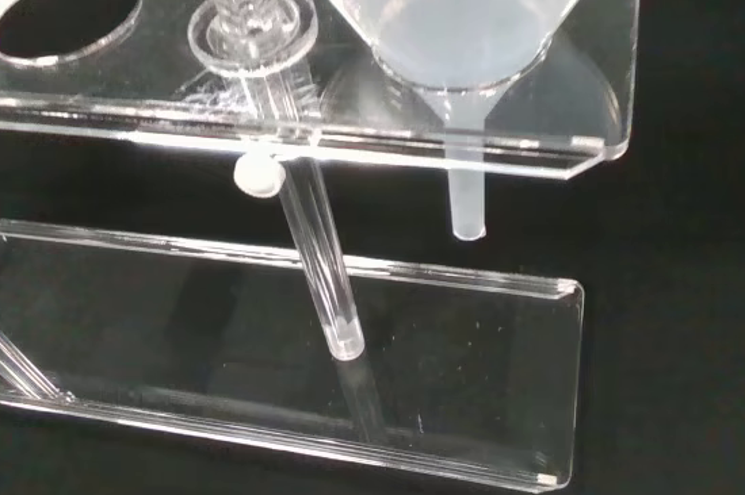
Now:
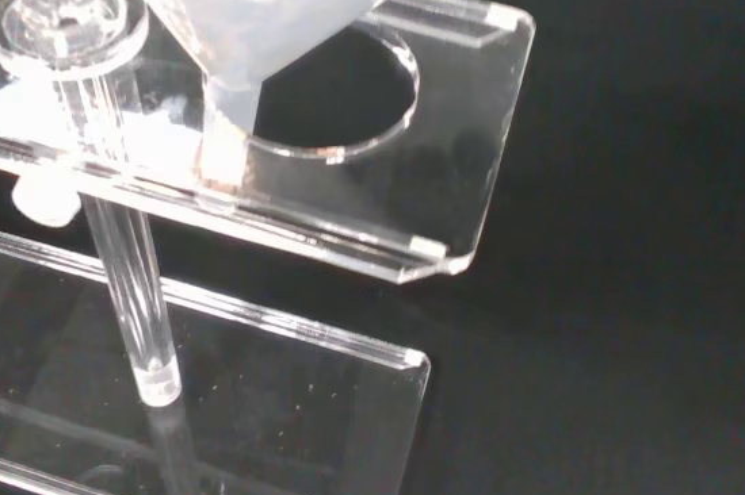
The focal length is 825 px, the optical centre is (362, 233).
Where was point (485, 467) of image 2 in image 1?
[653, 373]
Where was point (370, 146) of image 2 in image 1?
[516, 79]
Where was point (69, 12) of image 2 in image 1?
[255, 23]
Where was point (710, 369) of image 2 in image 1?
out of view
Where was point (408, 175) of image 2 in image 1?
[555, 93]
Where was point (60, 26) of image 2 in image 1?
[250, 35]
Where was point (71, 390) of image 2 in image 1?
[273, 357]
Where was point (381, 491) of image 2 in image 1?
[559, 406]
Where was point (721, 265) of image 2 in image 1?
out of view
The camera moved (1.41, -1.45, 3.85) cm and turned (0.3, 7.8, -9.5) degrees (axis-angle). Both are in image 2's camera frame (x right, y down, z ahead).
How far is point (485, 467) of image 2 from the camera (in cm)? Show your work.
Same point in image 1: (653, 373)
Lens distortion: small
With the camera's turn undone = (653, 373) rotated by (-0.3, -7.8, 9.5) degrees = (506, 408)
Parallax in y = 408 - 467 = -59 px
Pixels from centre = 408 - 233 = 175 px
Depth = (focal length · move down - pixels from centre · move ahead) / parallax = (825 · (-1.45) - 175 · 3.85) / (-59) = (-1196.25 - 673.75) / (-59) = -1870 / (-59) = 31.7 cm
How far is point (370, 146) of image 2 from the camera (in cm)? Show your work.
Same point in image 1: (516, 79)
Lens distortion: small
With the camera's turn undone = (516, 79) rotated by (-0.3, -7.8, 9.5) degrees = (425, 104)
Parallax in x = 425 - 370 = 55 px
Pixels from centre = 425 - 362 = 63 px
Depth = (focal length · move right - pixels from centre · move ahead) / parallax = (825 · 1.41 - 63 · 3.85) / 55 = (1163.25 - 242.55) / 55 = 920.7 / 55 = 16.7 cm
